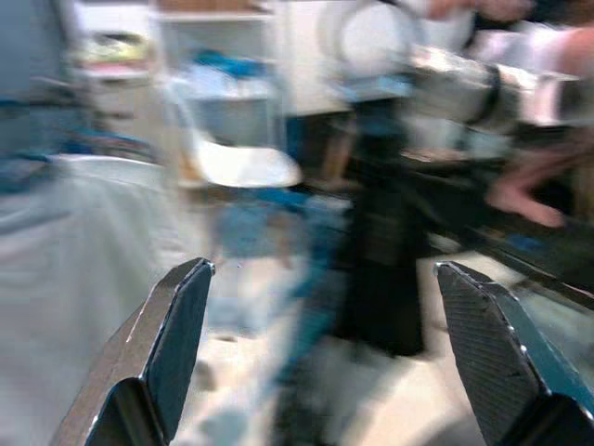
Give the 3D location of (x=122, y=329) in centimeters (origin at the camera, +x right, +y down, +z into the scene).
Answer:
(-3.6, 2.2, 7.7)

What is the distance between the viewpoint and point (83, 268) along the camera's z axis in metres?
0.53

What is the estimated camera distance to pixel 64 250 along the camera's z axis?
50.4 centimetres

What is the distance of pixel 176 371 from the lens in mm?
79

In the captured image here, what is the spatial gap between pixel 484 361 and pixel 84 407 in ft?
0.26

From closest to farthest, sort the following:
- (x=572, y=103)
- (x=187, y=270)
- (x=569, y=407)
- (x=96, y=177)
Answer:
(x=569, y=407) < (x=187, y=270) < (x=572, y=103) < (x=96, y=177)

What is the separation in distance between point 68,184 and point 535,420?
1.862ft

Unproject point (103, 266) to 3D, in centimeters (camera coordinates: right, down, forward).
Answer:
(-28.7, 6.3, 55.9)

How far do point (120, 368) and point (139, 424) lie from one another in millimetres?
11

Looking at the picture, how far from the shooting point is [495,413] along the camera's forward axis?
0.256 ft

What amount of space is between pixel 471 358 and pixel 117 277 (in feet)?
1.93

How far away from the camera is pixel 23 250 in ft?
1.54

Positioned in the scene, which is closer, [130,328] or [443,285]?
[130,328]

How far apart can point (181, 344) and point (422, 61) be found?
0.29 m

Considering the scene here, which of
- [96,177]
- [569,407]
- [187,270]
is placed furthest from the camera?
[96,177]

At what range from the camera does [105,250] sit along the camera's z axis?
55.7 cm

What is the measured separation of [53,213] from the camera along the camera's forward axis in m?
0.49

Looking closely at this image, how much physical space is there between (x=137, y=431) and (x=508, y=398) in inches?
2.75

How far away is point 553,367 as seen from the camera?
6.8 cm

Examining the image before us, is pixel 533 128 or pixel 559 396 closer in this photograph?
pixel 559 396

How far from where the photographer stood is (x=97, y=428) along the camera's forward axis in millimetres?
62

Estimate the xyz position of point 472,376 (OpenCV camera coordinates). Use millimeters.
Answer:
(41, 36, 89)
